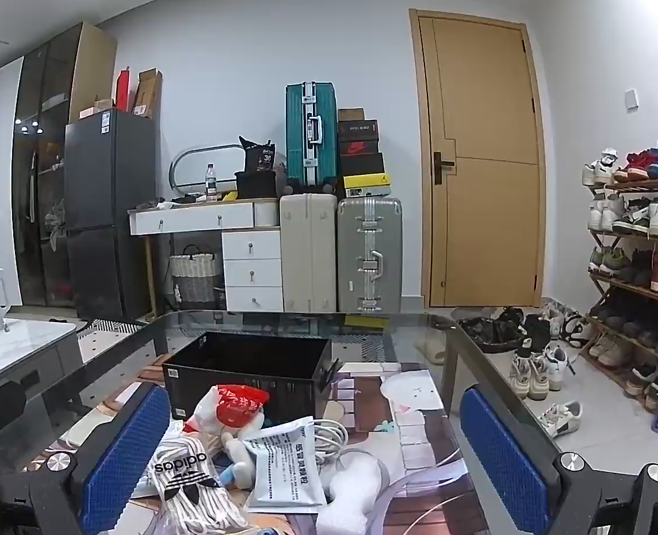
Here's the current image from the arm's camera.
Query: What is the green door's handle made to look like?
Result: The door is tan, not green; its handle is dark.
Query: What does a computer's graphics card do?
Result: It processes and renders the images that are shown on the screen.
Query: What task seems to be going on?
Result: A two-jawed gripper seems to be about to pick up or sort items on a cluttered glass table, perhaps into the open box.
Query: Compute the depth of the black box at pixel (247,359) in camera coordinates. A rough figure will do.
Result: 45 cm
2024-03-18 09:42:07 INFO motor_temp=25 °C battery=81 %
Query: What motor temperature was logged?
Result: 25 °C
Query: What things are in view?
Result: There are suitcases, a door, shoes on a rack, a fridge, a white dressing table, a basket, and a glass table with an open box, white cables, a packet and a plush toy.
